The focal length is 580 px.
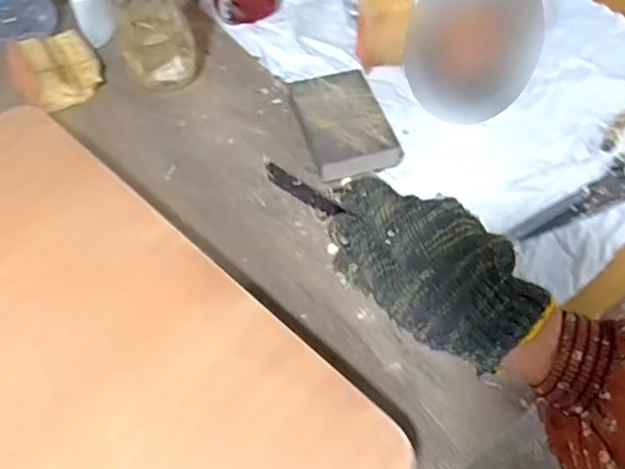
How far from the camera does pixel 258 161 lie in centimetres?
50.1

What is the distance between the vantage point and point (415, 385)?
398 millimetres

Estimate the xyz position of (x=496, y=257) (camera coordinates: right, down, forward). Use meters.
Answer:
(0.103, 0.013, 0.325)

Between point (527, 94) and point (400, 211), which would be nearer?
point (400, 211)

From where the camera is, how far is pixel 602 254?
443mm

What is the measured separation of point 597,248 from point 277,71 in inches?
12.75

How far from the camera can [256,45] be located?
1.877 ft

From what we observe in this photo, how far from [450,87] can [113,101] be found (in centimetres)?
30.7

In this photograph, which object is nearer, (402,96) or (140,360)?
(140,360)

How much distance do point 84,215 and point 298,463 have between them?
0.23m

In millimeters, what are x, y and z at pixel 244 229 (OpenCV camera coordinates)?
(-55, -4, 474)

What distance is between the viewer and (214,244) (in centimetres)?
47.0

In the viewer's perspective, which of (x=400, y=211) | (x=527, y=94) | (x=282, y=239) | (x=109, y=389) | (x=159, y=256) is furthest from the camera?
(x=527, y=94)

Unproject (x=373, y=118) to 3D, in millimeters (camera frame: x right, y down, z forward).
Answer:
(51, -97, 489)

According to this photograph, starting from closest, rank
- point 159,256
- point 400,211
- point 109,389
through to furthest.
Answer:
point 400,211, point 109,389, point 159,256

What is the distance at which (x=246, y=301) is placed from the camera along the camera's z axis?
14.99 inches

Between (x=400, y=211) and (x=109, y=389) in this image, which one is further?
(x=109, y=389)

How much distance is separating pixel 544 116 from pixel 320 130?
196 mm

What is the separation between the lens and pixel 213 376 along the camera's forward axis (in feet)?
1.18

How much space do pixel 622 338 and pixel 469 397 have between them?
120 mm

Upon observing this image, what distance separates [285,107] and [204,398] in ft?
0.91

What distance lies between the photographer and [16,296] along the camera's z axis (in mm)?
394

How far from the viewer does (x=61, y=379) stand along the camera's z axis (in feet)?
1.20
